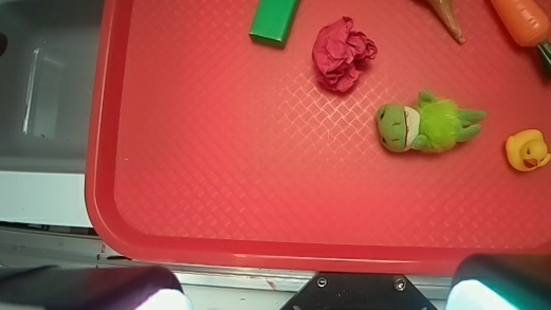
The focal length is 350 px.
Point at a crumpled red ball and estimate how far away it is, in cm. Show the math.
Location: (343, 55)
Edge pixels: (320, 84), (356, 30)
Span in pixels = √((356 - 320)² + (84 - 30)²) = 65 px
Actual span ≈ 4.9 cm
Depth = focal length × actual span / span in pixels = 350 × 4.9 / 65 = 26.4 cm
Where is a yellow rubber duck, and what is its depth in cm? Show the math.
Location: (528, 150)
Edge pixels: (506, 158), (546, 143)
Span in pixels = √((546 - 506)² + (158 - 143)²) = 43 px
Actual span ≈ 3.0 cm
Depth = focal length × actual span / span in pixels = 350 × 3.0 / 43 = 24.4 cm
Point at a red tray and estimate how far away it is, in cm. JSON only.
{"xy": [199, 201], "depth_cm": 28.2}
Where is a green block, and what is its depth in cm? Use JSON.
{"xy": [277, 6], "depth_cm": 27.9}
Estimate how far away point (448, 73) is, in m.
0.28
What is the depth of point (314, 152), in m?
0.28
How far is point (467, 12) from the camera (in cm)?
28.7
